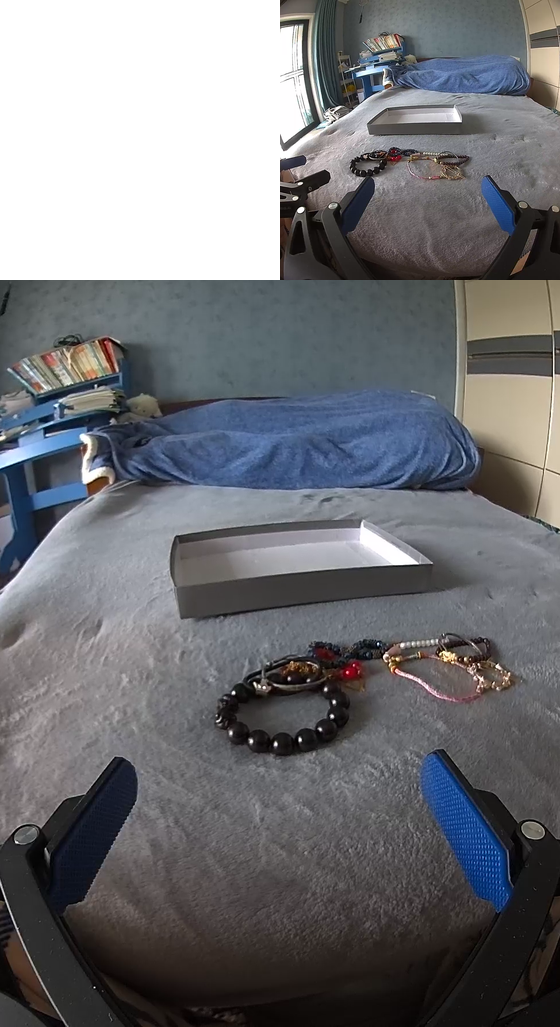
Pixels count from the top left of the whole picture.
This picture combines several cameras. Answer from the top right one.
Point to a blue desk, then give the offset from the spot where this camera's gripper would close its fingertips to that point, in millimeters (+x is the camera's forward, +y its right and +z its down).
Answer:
[372, 73], offset (1457, -672, -952)

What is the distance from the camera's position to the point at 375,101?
81.5cm

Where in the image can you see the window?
[286,82]

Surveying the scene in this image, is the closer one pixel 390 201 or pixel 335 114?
pixel 390 201

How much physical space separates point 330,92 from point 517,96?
2.440 m

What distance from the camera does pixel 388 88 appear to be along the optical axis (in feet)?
3.491

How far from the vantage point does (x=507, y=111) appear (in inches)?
21.30

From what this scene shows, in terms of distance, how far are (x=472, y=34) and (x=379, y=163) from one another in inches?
81.76

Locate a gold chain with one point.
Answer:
(452, 173)

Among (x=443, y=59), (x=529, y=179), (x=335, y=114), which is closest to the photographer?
(x=529, y=179)

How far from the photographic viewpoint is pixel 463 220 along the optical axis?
0.153m

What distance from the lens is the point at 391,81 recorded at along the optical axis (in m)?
1.175

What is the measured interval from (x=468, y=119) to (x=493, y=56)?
3.772 feet

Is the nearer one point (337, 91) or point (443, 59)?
point (443, 59)

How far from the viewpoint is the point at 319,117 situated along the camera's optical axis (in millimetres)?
1734

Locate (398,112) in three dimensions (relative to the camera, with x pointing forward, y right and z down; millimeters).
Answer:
(560, -91, -117)

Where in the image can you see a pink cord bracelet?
(421,177)

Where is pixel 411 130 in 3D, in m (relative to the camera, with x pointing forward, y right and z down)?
(0.385, -0.024, -0.027)

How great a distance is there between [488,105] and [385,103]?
23.85 inches

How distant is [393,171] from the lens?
25.9cm

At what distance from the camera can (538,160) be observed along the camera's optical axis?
0.221 m

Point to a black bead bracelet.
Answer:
(363, 172)
